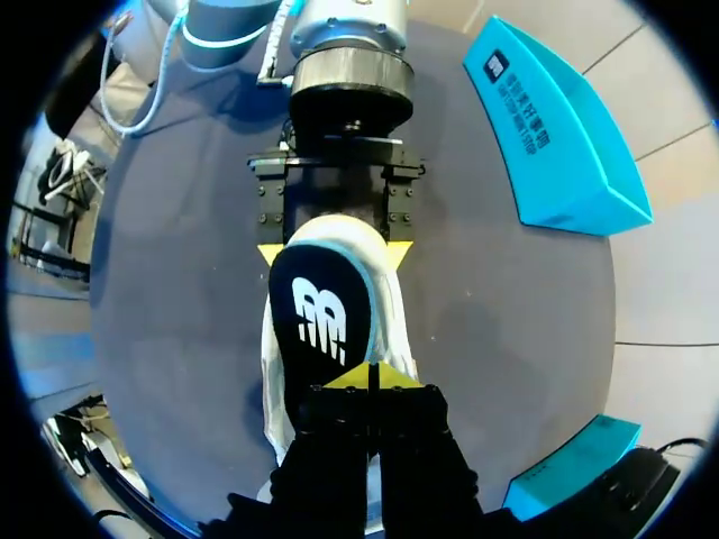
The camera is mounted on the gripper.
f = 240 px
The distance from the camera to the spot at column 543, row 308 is 26.1 cm.
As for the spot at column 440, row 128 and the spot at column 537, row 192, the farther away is the spot at column 440, row 128.
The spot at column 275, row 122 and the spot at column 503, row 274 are 33.0 cm apart.
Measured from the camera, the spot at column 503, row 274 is 25.3 cm away.
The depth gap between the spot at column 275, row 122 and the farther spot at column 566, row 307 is 4.8 cm.
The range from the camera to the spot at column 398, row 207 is 17.6 cm.
